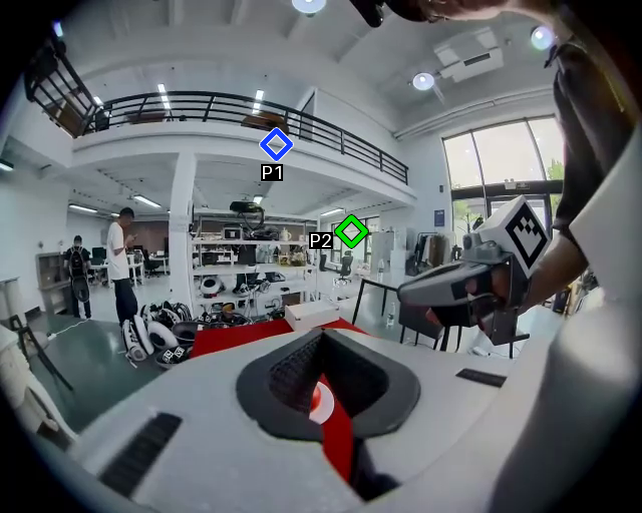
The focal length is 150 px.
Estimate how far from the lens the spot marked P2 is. Approximately 616 cm.
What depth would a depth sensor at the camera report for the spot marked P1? Approximately 195 cm.
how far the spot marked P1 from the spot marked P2 Approximately 469 cm.
